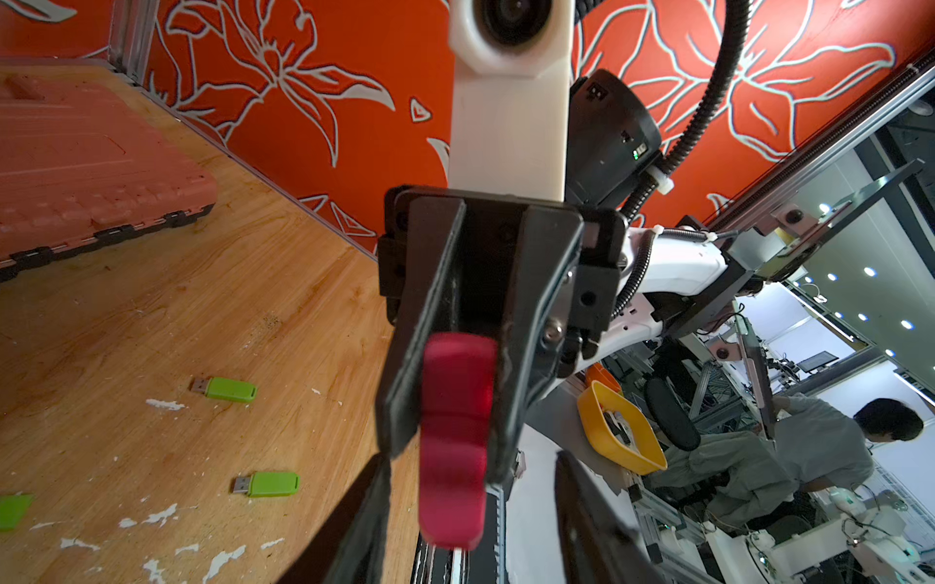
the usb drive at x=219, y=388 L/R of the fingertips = Left
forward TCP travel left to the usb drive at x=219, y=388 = 19.6 centimetres
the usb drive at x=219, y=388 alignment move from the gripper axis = Left by 26.4 centimetres, down by 15.8 centimetres
